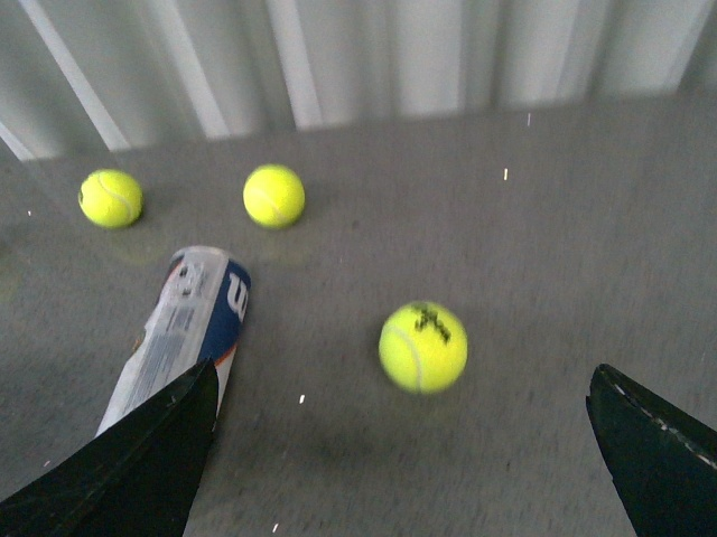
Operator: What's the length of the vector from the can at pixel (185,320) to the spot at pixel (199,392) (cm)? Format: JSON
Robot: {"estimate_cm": 27.4}
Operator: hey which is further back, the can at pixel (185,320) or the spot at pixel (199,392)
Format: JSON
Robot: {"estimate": "can at pixel (185,320)"}
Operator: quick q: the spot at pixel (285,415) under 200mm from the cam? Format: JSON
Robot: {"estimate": false}
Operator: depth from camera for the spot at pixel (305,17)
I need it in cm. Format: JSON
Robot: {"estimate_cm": 54.1}
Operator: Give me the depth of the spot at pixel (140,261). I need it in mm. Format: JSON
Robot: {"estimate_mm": 502}
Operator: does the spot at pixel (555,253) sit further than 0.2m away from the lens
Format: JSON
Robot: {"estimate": true}
